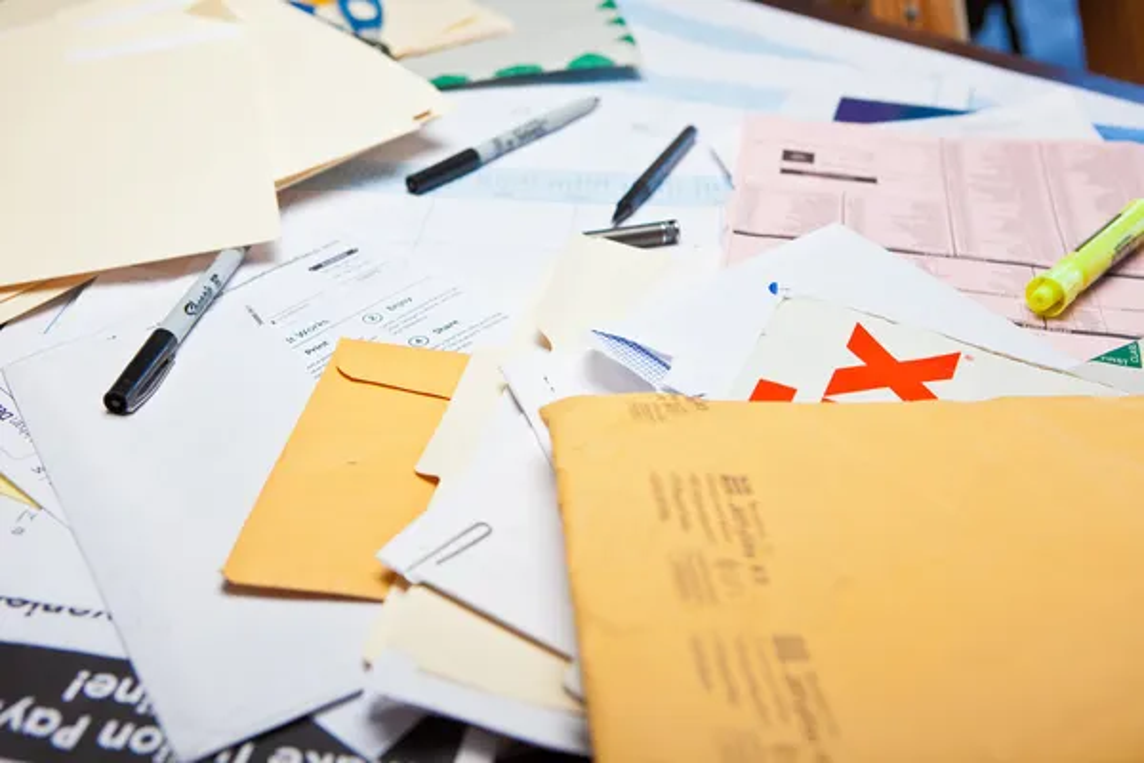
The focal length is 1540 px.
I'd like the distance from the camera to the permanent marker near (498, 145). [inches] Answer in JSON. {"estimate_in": 32.6}
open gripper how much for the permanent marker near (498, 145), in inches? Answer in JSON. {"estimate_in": 0.4}
